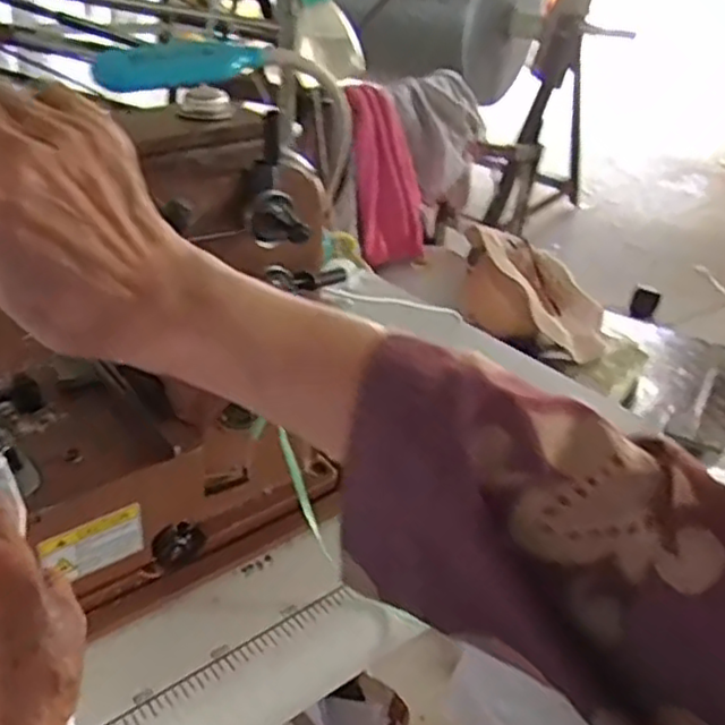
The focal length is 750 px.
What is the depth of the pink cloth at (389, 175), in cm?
125.3
